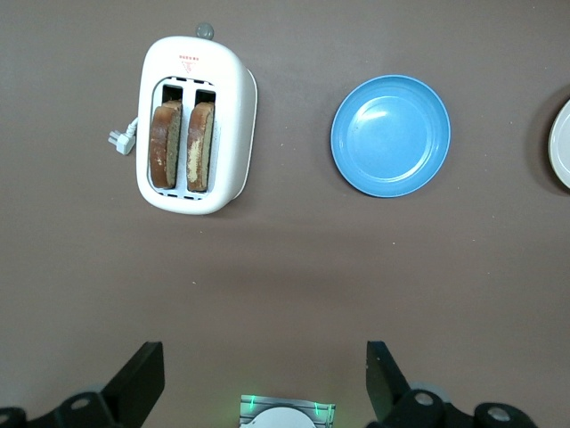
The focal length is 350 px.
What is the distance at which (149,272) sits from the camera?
0.65 metres

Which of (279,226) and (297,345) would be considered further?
(297,345)

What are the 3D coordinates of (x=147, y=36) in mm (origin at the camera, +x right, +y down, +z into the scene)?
(-229, -296, 559)

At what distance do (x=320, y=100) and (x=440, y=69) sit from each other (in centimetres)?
20.4

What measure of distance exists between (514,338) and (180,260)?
66.5cm

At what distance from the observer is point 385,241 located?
631 mm

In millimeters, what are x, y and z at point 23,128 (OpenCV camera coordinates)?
(-457, -154, 592)

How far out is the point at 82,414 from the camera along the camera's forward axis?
9.8 cm

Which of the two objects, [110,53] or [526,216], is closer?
[110,53]

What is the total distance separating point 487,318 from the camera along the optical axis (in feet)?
2.18

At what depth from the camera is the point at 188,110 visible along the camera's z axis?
0.43m

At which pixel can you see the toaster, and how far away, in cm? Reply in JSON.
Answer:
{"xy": [233, 125], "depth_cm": 43.7}

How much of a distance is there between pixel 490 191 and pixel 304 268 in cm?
36.1

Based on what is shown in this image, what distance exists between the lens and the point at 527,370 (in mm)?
688

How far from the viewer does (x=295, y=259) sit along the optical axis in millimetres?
640

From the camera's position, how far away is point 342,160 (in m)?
0.58

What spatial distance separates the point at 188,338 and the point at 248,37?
56.0 centimetres

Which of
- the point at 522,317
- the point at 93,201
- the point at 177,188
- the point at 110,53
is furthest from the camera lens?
the point at 522,317
